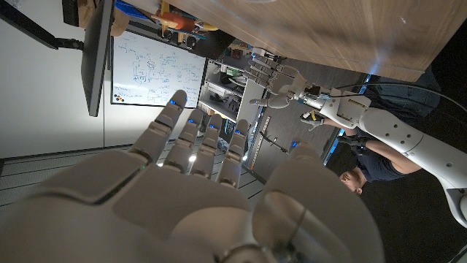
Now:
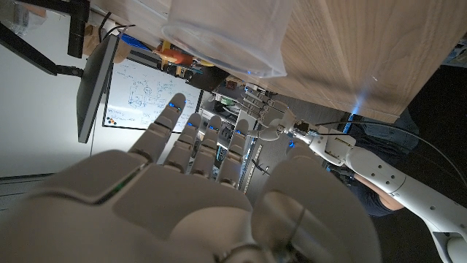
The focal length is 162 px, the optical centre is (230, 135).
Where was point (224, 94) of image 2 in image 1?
[229, 64]
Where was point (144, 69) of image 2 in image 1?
[145, 42]
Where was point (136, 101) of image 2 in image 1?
[140, 77]
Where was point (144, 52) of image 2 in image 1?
[143, 22]
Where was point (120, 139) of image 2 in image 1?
[129, 116]
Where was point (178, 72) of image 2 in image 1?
[180, 40]
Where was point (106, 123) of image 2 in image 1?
[114, 100]
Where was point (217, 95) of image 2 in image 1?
[223, 66]
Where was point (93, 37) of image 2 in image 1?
[88, 8]
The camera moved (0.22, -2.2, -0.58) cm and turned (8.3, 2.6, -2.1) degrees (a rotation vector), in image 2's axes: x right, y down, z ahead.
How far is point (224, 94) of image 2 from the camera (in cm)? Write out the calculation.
Same point in image 1: (229, 64)
Lens distortion: small, but non-square pixels can throw off triangulation
Depth ≈ 243.9 cm
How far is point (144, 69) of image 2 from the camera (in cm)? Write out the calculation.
Same point in image 1: (145, 42)
Lens distortion: small, but non-square pixels can throw off triangulation
Depth ≈ 194.3 cm
